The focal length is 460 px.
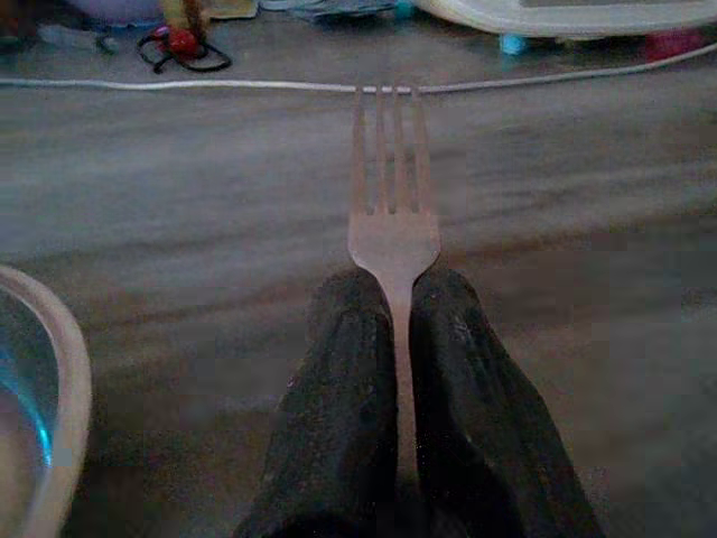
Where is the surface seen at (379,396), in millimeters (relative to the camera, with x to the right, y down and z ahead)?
(3, 18, 62)

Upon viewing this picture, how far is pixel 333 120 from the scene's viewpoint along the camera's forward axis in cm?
24.6

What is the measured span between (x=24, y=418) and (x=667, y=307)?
7.46 inches

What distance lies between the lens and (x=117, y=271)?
166mm

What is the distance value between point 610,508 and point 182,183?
197 millimetres

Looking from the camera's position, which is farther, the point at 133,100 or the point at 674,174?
the point at 133,100

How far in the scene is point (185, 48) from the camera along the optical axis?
32.7cm

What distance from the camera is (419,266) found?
0.343 ft

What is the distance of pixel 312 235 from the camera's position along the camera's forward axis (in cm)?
17.8

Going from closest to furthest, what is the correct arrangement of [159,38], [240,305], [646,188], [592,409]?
1. [592,409]
2. [240,305]
3. [646,188]
4. [159,38]

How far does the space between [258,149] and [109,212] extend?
0.243 ft

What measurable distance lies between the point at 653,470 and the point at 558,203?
0.109m

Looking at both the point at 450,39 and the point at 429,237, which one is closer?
the point at 429,237

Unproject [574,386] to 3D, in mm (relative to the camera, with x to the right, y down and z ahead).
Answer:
(59, 34, 124)

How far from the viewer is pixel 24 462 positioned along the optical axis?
4.35 inches

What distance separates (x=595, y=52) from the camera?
30.8 cm

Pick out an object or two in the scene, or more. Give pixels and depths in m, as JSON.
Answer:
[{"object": "metal fork", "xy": [394, 238], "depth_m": 0.114}]

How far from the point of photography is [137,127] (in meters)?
0.245
